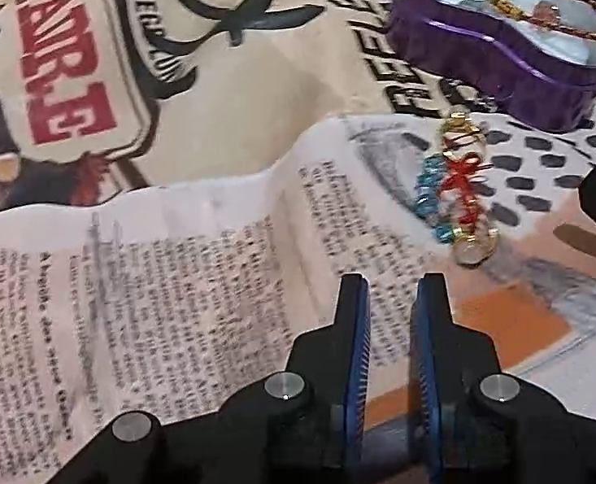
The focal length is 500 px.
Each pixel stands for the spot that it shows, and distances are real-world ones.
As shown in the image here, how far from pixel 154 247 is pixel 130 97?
0.085 meters

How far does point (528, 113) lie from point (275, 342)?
0.132 meters

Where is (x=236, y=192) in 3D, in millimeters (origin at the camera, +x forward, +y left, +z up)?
(170, 21, 16)

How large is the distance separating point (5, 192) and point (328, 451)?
0.149m

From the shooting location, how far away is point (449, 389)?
8.3cm

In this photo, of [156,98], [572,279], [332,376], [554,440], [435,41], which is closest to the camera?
[554,440]

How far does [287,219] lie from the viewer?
5.95 inches

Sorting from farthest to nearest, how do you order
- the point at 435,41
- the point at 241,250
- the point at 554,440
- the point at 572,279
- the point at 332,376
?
the point at 435,41
the point at 241,250
the point at 572,279
the point at 332,376
the point at 554,440

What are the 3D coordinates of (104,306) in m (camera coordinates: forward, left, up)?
(0.142, 0.058, -0.020)

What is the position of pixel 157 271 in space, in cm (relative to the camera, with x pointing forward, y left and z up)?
(15.1, 4.4, -1.0)

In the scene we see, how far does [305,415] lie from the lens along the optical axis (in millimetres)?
81

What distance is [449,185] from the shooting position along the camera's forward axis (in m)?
0.157

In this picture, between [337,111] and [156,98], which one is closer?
[337,111]

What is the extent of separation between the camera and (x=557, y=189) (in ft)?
0.516

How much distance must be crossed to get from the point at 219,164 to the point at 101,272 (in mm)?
59

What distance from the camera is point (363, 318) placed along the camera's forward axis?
10.8 centimetres

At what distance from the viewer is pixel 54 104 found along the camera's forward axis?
18.8 centimetres

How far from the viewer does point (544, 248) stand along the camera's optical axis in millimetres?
140

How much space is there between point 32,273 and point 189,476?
10.0 cm

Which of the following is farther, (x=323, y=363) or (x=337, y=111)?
(x=337, y=111)

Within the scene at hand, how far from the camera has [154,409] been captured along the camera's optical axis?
129 millimetres

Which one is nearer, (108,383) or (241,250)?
(108,383)

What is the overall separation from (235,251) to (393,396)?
6.9 cm
